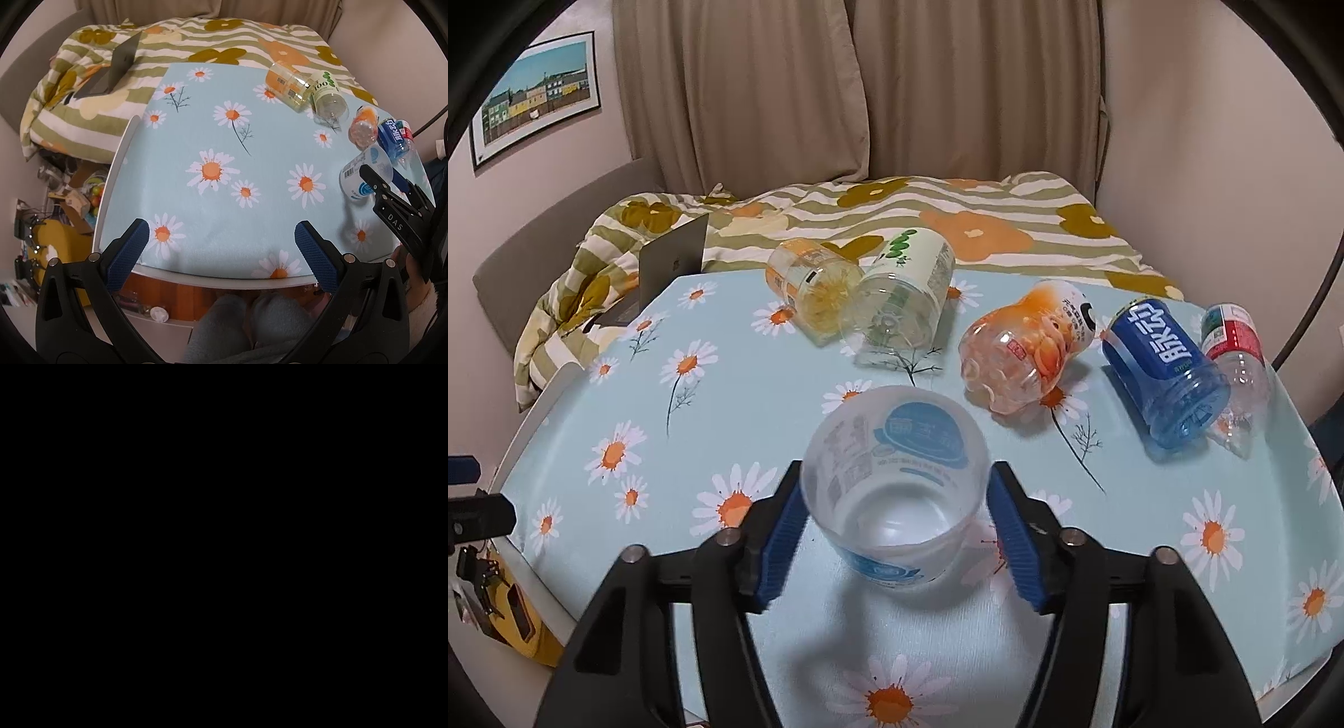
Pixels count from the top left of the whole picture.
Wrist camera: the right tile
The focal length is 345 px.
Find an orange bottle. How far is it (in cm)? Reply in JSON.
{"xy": [1031, 348], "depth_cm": 16.9}
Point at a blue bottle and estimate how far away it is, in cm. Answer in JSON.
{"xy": [1165, 370], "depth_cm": 15.6}
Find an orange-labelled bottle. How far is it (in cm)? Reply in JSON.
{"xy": [807, 280], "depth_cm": 23.4}
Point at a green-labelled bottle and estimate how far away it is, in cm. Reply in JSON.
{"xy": [905, 291], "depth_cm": 21.3}
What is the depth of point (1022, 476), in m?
0.177
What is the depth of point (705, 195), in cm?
138.4
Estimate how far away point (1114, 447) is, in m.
0.182
